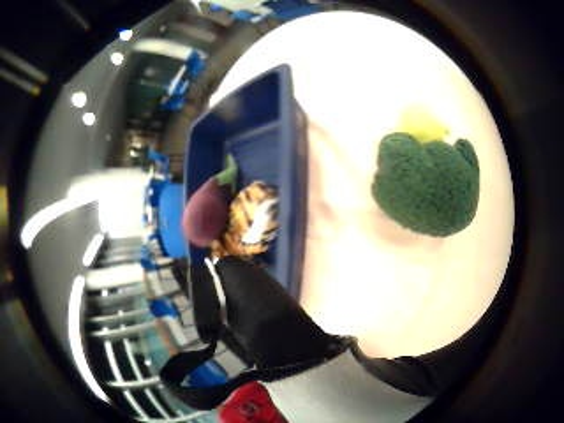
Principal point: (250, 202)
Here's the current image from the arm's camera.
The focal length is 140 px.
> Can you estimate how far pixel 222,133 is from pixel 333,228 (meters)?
About 0.302 meters, straight-line.
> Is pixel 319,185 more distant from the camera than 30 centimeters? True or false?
False
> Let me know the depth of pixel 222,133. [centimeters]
Estimated at 29.9 centimeters.
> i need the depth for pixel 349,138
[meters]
0.156 meters from the camera.
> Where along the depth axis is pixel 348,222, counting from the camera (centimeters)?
I'd estimate 16.4 centimeters.
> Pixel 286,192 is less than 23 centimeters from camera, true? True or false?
True
